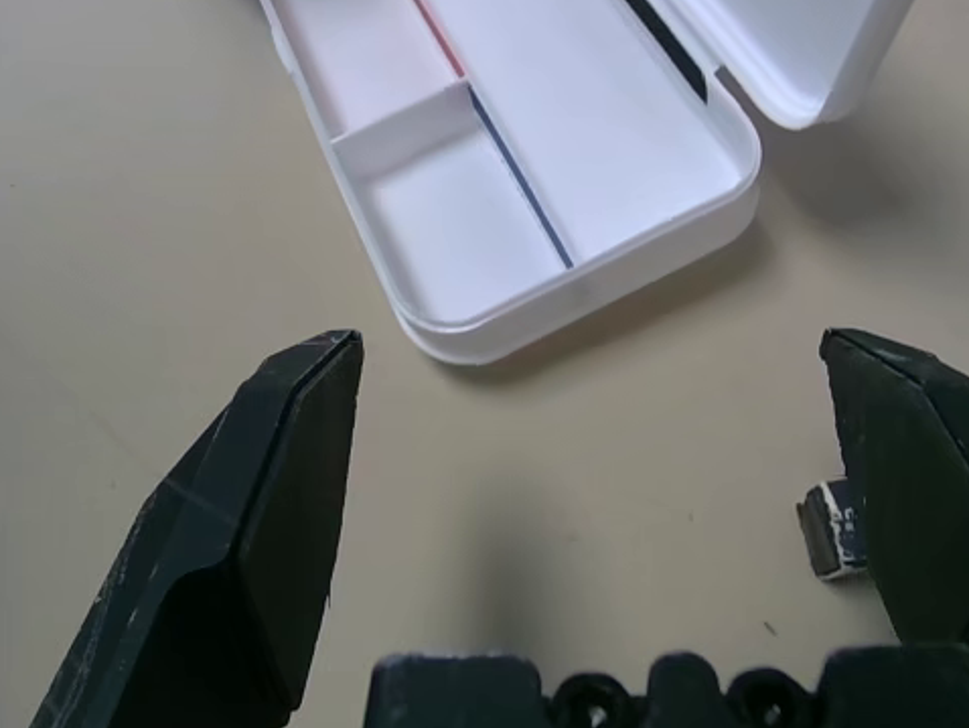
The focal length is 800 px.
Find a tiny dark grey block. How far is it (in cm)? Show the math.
Pixel: (834, 530)
Edge pixels: (821, 484), (844, 574)
Span in the image = sqrt((844 - 821)^2 + (574 - 484)^2) = 93 px
Physical span ≈ 1.6 cm
Depth = focal length * physical span / span in the image = 800 * 1.6 / 93 = 13.8 cm
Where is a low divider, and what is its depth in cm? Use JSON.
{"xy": [398, 128], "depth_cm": 20.6}
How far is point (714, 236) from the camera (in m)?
0.185
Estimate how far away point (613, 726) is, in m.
0.059
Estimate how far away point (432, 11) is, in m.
0.231
